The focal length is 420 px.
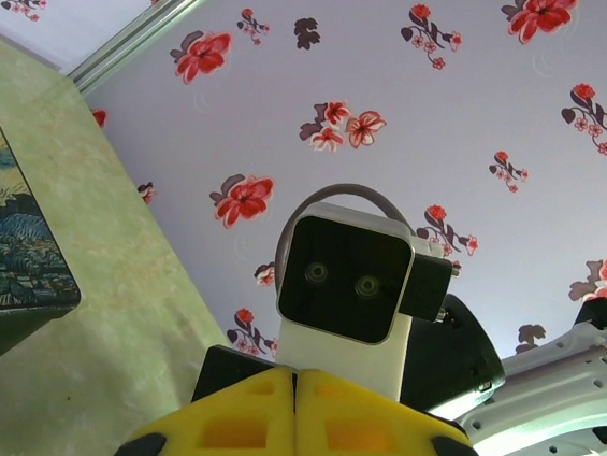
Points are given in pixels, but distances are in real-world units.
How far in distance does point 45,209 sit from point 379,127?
51.9 cm

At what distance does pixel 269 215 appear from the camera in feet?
2.45

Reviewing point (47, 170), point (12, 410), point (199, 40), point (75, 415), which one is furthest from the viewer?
point (199, 40)

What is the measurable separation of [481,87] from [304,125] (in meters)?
0.30

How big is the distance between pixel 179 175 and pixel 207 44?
0.804 ft

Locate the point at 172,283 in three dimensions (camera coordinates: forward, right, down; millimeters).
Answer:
(622, -195, 82)

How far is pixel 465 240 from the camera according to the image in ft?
2.31

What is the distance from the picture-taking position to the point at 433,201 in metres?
0.71

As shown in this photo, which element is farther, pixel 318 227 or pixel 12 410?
pixel 12 410

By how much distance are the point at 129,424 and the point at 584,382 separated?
371 mm

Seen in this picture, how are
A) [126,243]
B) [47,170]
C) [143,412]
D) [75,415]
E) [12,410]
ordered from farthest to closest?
[126,243] > [47,170] > [143,412] > [75,415] > [12,410]

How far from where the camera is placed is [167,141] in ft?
2.54

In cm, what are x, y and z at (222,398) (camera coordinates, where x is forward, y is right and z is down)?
(7.5, -1.4, 3.0)

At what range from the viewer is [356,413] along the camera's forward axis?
71 mm

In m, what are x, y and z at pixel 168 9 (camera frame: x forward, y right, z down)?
(0.754, -0.245, -0.395)

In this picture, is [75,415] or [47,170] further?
[47,170]

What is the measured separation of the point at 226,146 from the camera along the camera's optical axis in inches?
29.93

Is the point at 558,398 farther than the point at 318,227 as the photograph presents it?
Yes

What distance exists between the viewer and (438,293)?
0.14 meters

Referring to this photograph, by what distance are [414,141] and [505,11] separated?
0.26 metres

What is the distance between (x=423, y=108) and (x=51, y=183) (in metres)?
0.57

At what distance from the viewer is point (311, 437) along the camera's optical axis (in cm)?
6.3

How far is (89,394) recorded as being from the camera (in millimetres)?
358
